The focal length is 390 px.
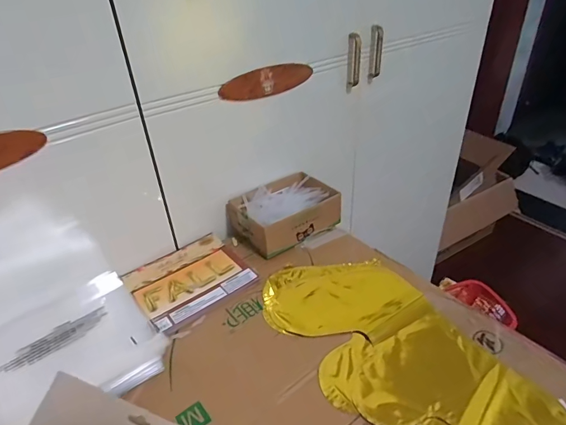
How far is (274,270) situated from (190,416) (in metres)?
0.273

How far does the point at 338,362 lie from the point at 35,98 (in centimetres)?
64.4

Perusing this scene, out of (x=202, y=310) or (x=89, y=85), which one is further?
(x=89, y=85)

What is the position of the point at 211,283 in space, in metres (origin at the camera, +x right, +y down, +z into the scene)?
(-0.121, 0.119, 0.654)

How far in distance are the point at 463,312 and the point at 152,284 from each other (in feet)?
1.625

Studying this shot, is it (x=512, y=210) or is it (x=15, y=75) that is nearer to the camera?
(x=15, y=75)

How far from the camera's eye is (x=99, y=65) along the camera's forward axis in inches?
27.15

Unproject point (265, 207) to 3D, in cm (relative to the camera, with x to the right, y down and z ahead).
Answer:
(-3.3, -0.9, 75.4)

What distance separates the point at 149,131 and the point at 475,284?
0.850 m

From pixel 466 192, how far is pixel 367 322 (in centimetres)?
136.9

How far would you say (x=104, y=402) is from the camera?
15.20 inches

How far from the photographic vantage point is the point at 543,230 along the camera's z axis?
2.122 meters

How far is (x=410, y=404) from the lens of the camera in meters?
0.481

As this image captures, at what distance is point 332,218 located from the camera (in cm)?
75.7

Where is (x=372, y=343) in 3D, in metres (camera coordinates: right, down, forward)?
(0.126, 0.184, 0.548)

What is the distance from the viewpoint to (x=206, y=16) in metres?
0.585

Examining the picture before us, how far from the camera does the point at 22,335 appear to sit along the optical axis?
0.576 meters

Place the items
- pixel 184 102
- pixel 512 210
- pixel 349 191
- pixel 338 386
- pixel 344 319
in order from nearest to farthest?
1. pixel 338 386
2. pixel 344 319
3. pixel 184 102
4. pixel 349 191
5. pixel 512 210

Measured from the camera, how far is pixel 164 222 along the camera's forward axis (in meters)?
0.699

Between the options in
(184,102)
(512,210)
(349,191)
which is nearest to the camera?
(184,102)

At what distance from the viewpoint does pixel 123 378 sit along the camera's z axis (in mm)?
499

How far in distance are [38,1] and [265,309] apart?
0.611 m
